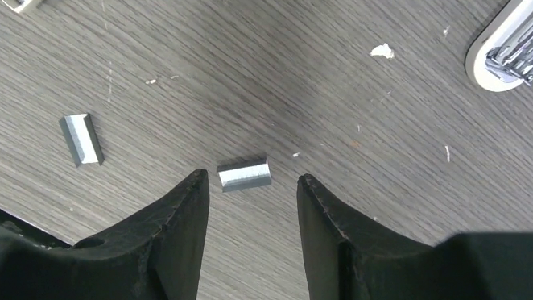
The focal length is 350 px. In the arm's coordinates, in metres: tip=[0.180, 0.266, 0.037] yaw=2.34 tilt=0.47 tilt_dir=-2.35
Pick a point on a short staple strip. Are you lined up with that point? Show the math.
Short staple strip: pixel (245, 173)
Spot straight below the gripper: (253, 152)
Error right in the image ≈ -0.004 m
Error up in the image ≈ -0.010 m
Image right, in the arm's axes = (cos(yaw), sin(yaw)) = (cos(2.34), sin(2.34)) = (-0.696, 0.718)
Image up, in the arm's axes = (-sin(yaw), cos(yaw)) = (-0.718, -0.696)
Move = error right · image right + error up · image up = -0.004 · (-0.696, 0.718) + (-0.010) · (-0.718, -0.696) = (0.010, 0.004) m
Target = tip + move = (0.180, 0.266) + (0.010, 0.004) = (0.190, 0.270) m
Length of the move = √(0.010² + 0.004²) = 0.011 m
Lined up (within 0.02 m)? 0.011 < 0.02, so yes
